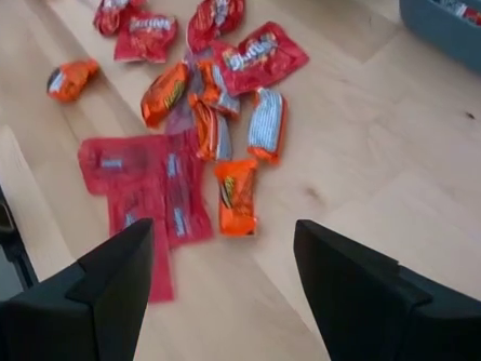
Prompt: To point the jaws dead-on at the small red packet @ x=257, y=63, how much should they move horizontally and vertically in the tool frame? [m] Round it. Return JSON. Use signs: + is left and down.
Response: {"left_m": -0.05, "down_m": -0.03}

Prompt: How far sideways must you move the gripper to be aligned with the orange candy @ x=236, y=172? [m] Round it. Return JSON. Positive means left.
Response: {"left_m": -0.03}

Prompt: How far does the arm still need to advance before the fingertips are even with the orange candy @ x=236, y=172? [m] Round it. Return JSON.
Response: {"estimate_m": 0.18}

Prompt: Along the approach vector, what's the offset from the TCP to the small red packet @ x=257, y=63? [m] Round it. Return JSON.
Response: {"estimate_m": 0.25}

